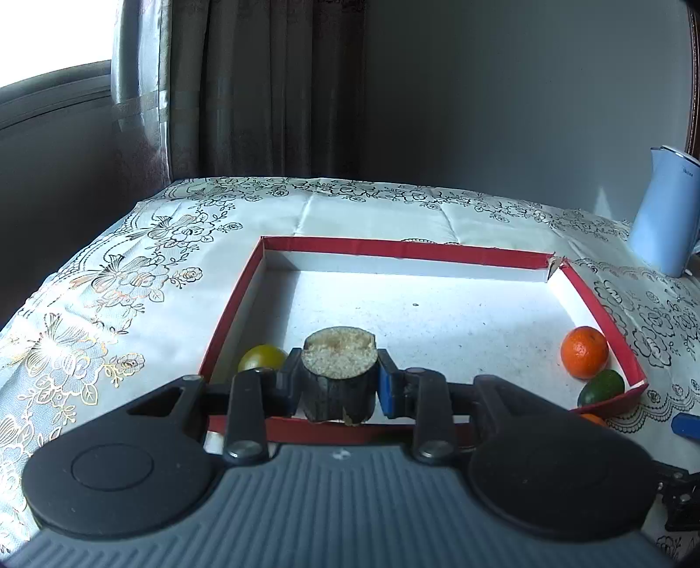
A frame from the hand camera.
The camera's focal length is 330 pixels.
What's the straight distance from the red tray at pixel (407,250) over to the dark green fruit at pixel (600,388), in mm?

about 208 millimeters

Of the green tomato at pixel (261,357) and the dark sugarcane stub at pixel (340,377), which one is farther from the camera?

the green tomato

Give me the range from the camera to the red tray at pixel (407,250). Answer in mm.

about 301 millimeters

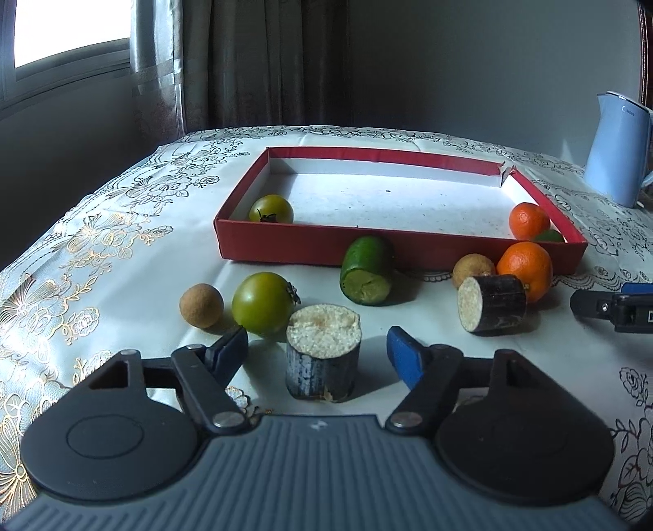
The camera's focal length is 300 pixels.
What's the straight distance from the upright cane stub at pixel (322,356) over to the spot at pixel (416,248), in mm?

about 112 millimeters

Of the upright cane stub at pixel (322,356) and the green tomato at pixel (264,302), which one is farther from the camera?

the green tomato

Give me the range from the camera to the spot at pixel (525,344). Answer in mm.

about 151 millimeters

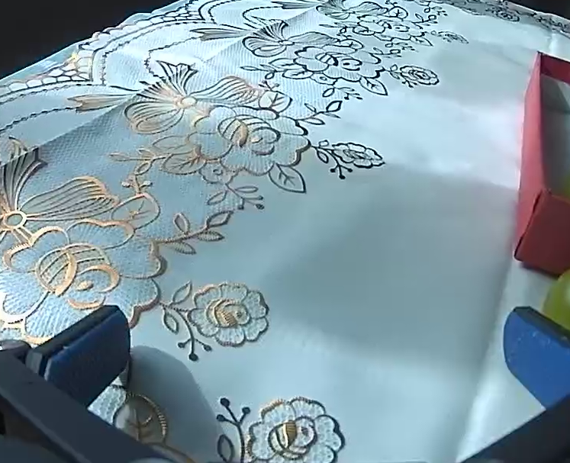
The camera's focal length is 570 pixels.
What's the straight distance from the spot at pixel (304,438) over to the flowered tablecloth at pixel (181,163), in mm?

about 136 millimeters

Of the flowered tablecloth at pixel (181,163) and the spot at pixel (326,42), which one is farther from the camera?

the spot at pixel (326,42)

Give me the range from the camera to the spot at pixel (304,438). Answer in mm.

about 145 millimeters

